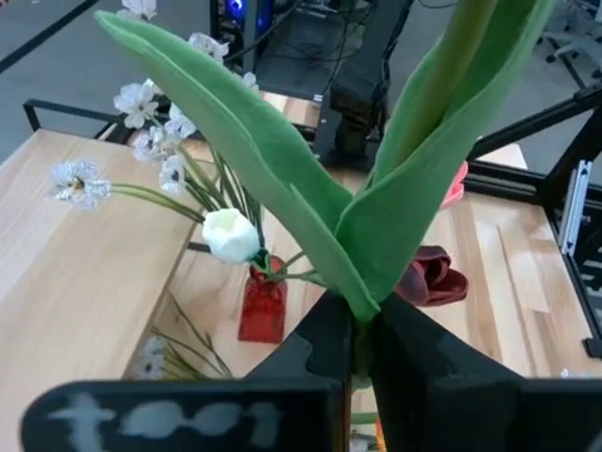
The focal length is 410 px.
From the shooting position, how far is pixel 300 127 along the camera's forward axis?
74.1cm

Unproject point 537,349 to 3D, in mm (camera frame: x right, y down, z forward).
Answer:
(307, 160, 505)

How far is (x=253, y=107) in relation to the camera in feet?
0.280

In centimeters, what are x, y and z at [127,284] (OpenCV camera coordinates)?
(-13.7, 4.6, 32.8)

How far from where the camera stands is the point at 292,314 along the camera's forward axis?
1.646 ft

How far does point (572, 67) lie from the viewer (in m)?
3.310

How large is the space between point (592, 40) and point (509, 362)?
162.43 inches

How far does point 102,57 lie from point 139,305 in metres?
2.529

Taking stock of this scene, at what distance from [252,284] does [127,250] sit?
0.130 meters

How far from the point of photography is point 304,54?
2.309m

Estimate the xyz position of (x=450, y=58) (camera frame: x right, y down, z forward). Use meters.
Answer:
(0.030, -0.033, 0.079)

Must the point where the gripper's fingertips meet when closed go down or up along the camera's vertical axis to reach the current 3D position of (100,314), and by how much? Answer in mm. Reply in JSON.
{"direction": "down", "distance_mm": 46}

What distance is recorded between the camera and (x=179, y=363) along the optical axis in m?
0.435

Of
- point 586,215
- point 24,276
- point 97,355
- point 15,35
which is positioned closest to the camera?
point 97,355

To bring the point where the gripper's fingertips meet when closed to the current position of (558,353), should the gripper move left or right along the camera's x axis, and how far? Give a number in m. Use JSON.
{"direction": "right", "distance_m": 0.319}

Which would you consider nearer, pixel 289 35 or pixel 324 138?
pixel 324 138

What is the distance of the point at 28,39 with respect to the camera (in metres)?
2.402

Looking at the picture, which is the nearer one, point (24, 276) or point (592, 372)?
point (24, 276)

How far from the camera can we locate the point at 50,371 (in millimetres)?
280

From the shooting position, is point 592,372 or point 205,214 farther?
point 592,372

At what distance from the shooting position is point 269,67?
85.15 inches

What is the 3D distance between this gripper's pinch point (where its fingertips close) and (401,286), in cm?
10.9

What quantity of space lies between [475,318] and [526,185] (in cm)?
32.5

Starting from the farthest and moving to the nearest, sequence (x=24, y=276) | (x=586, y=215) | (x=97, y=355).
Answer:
(x=586, y=215) > (x=24, y=276) > (x=97, y=355)

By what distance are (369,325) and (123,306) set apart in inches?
10.79

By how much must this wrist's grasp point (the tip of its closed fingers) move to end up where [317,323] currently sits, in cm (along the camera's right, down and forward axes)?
(-1.3, -0.1, -2.9)

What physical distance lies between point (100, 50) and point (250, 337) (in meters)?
2.533
